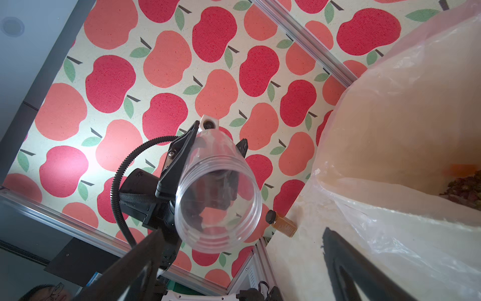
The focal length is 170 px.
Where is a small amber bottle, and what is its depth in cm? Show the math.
Location: (282, 224)
Edges: (266, 214), (295, 231)
Apparent size = √((295 − 266)² + (231 − 214)²) = 34 px
Physical size ≈ 11.8 cm
Depth = focal length × physical size ÷ apparent size = 170 × 11.8 ÷ 34 = 59.0 cm
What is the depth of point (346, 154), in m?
0.248
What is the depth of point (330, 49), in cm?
62.9
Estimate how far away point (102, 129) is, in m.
0.601
